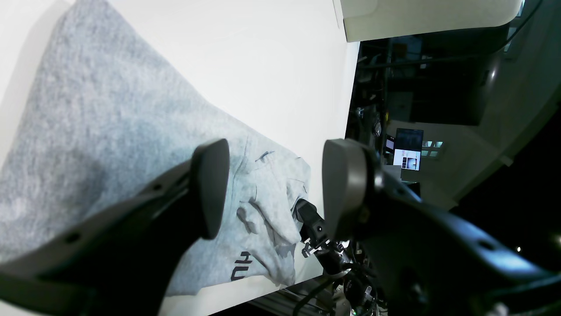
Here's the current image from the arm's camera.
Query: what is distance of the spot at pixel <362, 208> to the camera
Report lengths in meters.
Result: 0.085 meters.
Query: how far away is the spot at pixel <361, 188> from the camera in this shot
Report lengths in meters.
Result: 0.083 meters.
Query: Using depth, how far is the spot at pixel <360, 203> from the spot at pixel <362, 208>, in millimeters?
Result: 2 millimeters.
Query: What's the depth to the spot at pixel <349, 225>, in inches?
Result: 3.5 inches.
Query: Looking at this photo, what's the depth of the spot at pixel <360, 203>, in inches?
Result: 3.3 inches.
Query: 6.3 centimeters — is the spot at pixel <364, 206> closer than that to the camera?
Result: No.
